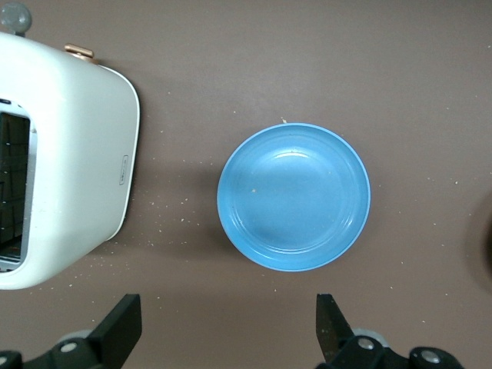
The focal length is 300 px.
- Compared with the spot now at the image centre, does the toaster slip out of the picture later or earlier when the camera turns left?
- later
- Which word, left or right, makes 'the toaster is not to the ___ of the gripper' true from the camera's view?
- right
